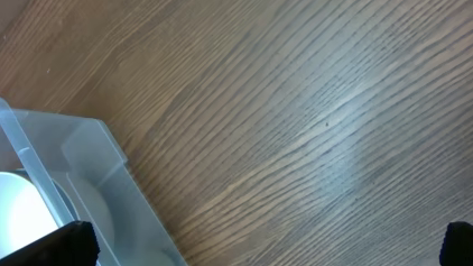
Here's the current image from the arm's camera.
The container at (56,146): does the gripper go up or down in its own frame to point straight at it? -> down
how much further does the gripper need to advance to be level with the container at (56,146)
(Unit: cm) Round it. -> 24
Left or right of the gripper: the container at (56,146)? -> left
